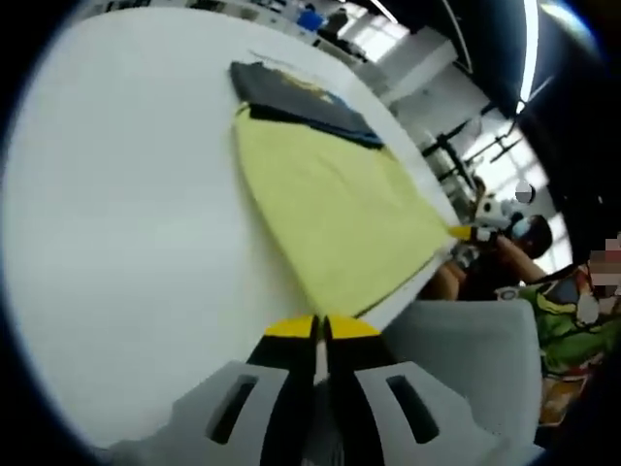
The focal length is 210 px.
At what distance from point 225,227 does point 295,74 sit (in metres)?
0.431

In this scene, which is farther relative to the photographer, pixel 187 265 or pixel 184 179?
pixel 184 179

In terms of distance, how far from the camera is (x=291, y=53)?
48.3 cm

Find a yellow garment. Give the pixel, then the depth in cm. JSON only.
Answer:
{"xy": [335, 210], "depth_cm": 20.4}

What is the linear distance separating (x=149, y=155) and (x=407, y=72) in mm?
4442

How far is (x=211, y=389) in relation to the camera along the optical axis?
44mm

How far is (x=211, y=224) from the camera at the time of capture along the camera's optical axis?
13.8 centimetres

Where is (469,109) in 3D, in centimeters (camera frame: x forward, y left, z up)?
(298.8, -322.5, 255.1)

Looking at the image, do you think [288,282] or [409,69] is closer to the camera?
[288,282]

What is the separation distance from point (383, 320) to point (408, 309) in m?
0.065

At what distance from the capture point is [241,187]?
0.169 m

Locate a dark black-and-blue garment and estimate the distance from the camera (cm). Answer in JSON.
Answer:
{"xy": [291, 97], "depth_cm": 27.1}

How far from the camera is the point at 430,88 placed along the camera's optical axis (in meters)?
3.380

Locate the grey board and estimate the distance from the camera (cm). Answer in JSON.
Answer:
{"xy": [467, 345], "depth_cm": 16.1}

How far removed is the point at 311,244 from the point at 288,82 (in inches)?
12.50

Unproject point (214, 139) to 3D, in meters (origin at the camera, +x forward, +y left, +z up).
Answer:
(0.171, 0.103, 0.087)

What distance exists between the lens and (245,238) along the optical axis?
15.1 cm

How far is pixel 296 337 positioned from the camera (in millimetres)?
84

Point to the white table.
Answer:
(126, 224)

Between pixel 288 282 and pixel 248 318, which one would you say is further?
pixel 288 282

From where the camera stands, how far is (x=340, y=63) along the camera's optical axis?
2.973 feet
